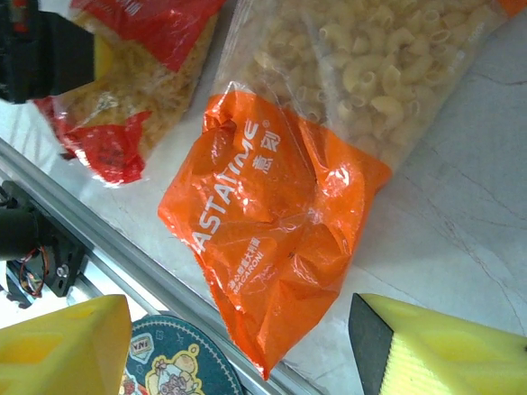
Seen from the wrist camera, the orange bag at (340,69) is offset from the fingertips by 6.0 centimetres right.
The along-axis distance from the fingertips to the orange bag at (340,69) works out to 14.8 centimetres.
